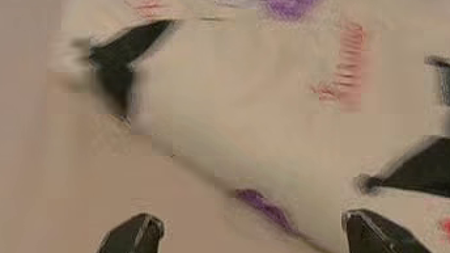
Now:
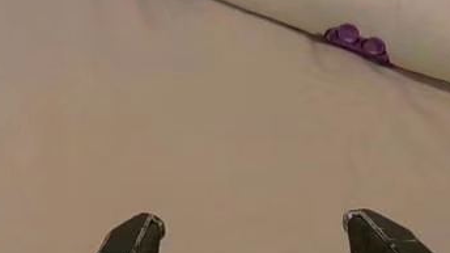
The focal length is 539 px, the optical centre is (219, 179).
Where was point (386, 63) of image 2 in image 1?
[288, 231]
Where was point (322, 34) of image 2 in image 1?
[234, 192]
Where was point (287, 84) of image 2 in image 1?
[188, 237]
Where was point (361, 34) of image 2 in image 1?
[266, 201]
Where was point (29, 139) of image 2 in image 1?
out of view
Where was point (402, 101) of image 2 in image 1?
out of view
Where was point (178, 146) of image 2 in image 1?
out of view
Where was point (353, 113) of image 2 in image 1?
out of view
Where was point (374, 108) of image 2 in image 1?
out of view
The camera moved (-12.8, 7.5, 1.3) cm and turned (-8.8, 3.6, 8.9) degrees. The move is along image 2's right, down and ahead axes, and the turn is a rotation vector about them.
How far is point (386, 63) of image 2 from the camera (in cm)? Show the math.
Same point in image 1: (288, 231)
Lens distortion: small
With the camera's turn undone = (288, 231) rotated by (8.8, -3.6, -8.9) degrees = (255, 140)
Parallax in x = 255 - 386 = -131 px
Pixels from centre = 255 - 219 = 36 px
Depth = (focal length * move right - pixels from centre * move ahead) / parallax = (539 * (-12.8) - 36 * 1.3) / (-131) = (-6899.2 - 46.8) / (-131) = -6946 / (-131) = 53.0 cm
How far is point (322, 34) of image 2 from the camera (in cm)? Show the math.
Same point in image 1: (234, 192)
Lens distortion: small
With the camera's turn undone = (234, 192) rotated by (8.8, -3.6, -8.9) degrees = (196, 109)
Parallax in x = 196 - 322 = -126 px
Pixels from centre = 196 - 219 = -23 px
Depth = (focal length * move right - pixels from centre * move ahead) / parallax = (539 * (-12.8) - (-23) * 1.3) / (-126) = (-6899.2 - (-29.9)) / (-126) = -6869.3 / (-126) = 54.5 cm
